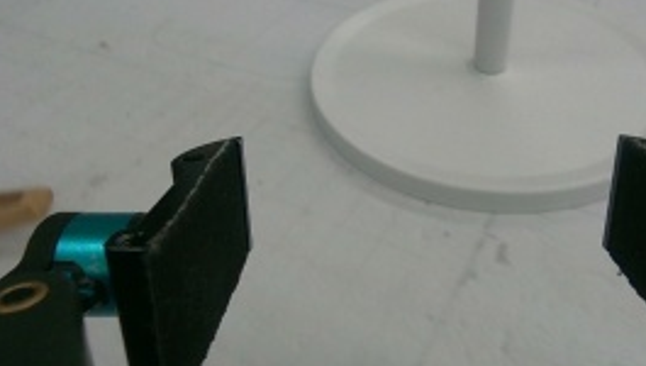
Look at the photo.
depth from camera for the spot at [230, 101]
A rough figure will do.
0.32 metres.
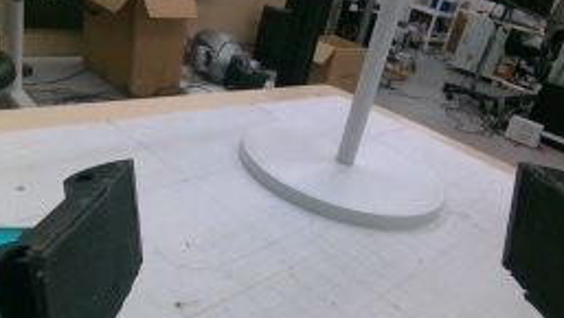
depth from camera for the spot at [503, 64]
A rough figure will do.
4.09 metres.
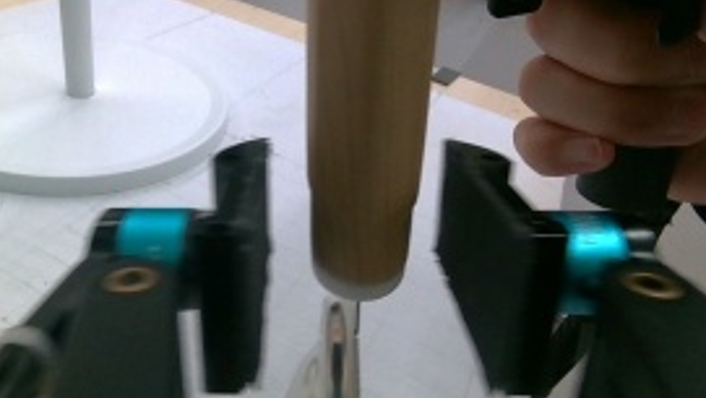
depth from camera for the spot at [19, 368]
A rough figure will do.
0.06 metres.
